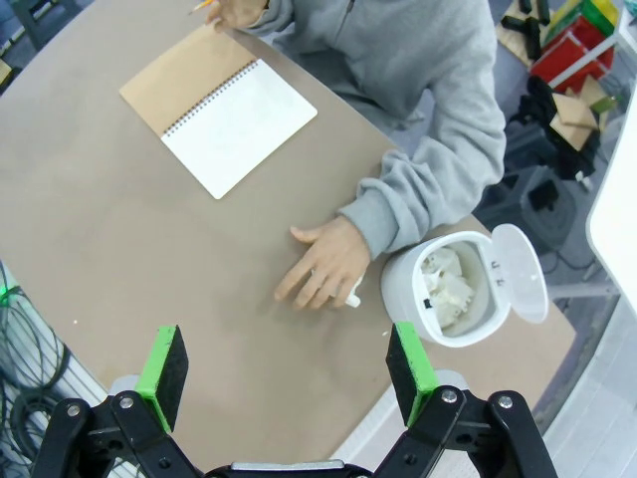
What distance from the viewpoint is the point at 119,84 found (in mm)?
519

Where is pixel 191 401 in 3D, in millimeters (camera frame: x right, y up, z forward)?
(-189, -230, 480)

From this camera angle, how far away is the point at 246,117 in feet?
1.751

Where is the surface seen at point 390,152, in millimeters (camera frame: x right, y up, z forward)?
(102, 133, 499)

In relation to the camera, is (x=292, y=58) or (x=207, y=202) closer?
(x=207, y=202)

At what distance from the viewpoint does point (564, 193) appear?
115.4 cm

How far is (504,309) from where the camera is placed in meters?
0.410

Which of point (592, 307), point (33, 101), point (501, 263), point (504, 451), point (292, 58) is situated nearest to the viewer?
point (504, 451)

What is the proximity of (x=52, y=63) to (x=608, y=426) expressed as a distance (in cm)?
221.3

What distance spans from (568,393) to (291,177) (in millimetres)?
1788

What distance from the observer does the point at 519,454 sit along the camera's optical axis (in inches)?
2.79

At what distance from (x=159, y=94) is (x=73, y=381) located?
1.924 feet

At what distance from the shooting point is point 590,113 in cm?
110.1

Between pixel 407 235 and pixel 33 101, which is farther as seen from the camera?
pixel 33 101

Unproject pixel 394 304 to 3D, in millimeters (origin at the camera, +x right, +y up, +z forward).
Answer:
(101, -78, 476)

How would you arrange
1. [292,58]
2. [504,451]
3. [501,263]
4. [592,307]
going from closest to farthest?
[504,451]
[501,263]
[292,58]
[592,307]

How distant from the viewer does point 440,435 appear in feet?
0.265

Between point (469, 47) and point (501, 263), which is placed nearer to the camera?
point (501, 263)

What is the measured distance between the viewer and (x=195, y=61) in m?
0.536

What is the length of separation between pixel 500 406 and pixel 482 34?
0.529m

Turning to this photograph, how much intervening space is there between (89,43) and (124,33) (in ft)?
0.263

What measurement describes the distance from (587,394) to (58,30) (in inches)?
129.48

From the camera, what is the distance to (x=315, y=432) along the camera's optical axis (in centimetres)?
49.5
